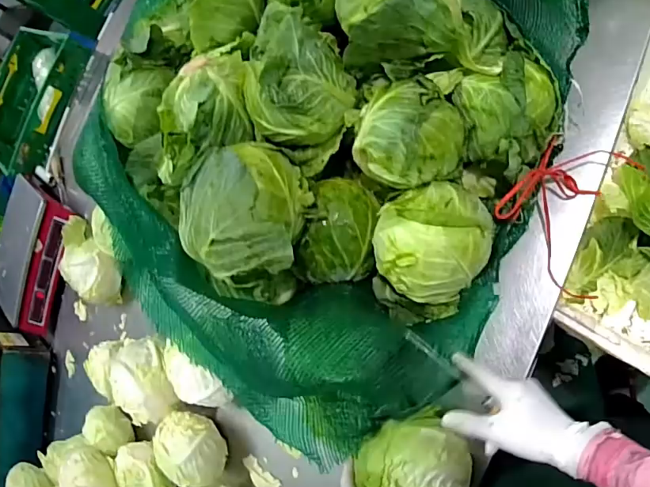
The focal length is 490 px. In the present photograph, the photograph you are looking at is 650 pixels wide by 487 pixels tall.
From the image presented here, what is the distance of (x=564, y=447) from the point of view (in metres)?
0.37

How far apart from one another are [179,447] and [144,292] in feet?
0.75

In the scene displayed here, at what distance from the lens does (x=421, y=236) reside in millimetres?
475

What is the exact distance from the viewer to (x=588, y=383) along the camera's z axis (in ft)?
3.66

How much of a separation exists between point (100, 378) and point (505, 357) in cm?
67.0

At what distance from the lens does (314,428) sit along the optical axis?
0.55 metres

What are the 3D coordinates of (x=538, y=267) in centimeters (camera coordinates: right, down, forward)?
(25.7, 2.9, 54.7)

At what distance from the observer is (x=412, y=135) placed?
0.48 meters

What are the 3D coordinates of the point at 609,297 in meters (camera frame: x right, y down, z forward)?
(0.560, 0.111, 0.844)

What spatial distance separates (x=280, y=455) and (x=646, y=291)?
746mm

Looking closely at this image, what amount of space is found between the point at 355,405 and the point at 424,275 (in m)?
0.17

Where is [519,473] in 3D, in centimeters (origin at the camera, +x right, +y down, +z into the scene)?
(19.3, 25.0, 45.1)

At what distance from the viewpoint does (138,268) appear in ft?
1.91

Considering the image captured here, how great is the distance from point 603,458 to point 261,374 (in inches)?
13.39

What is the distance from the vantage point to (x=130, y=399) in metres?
0.68

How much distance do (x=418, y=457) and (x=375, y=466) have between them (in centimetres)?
4.7

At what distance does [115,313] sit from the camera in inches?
35.56

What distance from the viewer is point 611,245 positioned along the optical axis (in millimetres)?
849
